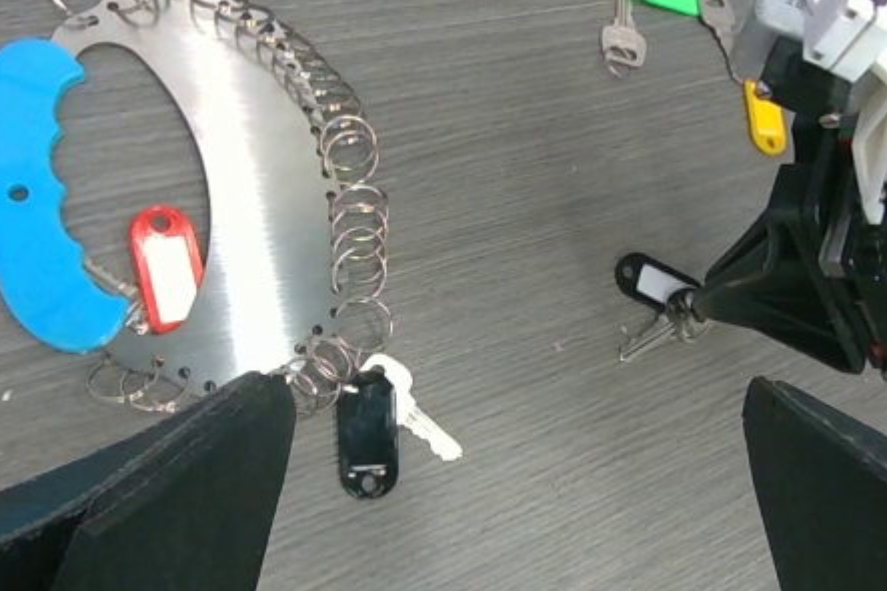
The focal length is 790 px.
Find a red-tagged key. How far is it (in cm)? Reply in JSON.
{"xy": [161, 263], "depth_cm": 28.0}
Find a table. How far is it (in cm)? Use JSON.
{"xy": [533, 189], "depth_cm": 35.4}
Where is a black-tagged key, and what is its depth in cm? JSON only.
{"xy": [367, 429], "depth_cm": 29.7}
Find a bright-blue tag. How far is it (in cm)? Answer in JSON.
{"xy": [29, 189], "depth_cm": 26.9}
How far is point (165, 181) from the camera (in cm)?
29.2
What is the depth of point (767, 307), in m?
0.317
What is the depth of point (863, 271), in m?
0.247
